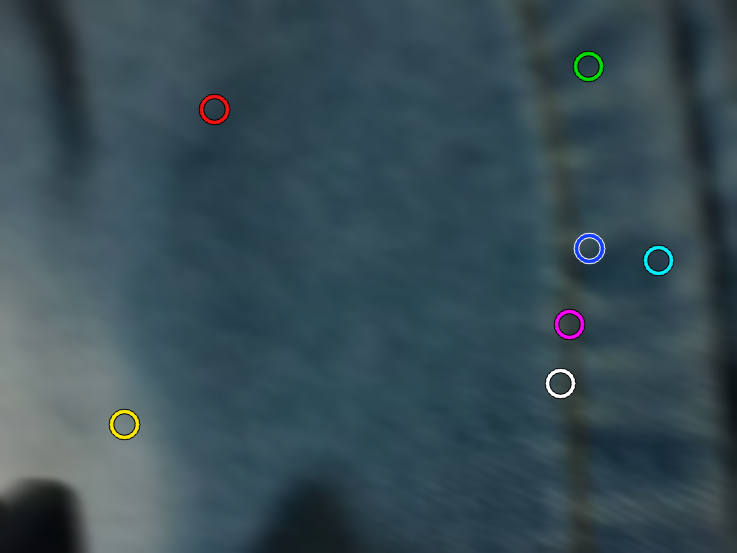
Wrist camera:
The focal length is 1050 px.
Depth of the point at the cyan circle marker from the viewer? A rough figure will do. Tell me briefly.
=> About 0.11 m from the camera.
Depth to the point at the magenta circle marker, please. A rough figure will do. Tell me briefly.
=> It's about 0.11 m away.
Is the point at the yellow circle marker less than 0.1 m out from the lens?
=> no
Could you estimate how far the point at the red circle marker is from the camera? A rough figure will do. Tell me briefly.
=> Depth: 0.14 m.
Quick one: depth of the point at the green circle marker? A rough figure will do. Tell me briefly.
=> 0.12 m or so.
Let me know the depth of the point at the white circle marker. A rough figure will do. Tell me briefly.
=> Maybe 0.11 m.
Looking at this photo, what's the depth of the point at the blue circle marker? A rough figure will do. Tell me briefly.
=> 0.11 m or so.
